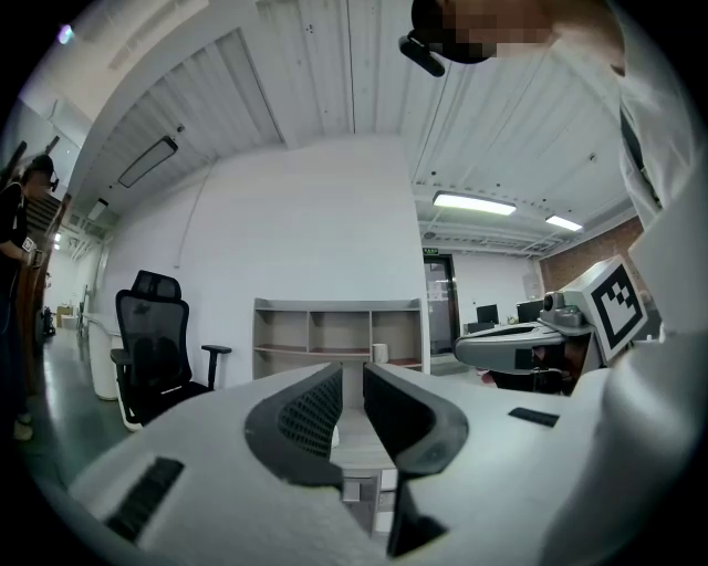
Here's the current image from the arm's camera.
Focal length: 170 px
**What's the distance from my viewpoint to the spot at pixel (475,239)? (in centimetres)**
331 cm, roughly.

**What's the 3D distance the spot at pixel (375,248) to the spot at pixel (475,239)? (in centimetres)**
approx 360 cm

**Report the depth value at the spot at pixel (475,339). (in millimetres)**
Maybe 146 mm.

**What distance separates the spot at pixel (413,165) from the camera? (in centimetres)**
Depth: 166 cm.

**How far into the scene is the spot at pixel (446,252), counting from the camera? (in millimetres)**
Looks like 3642 mm.

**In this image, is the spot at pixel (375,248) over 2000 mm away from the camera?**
nope

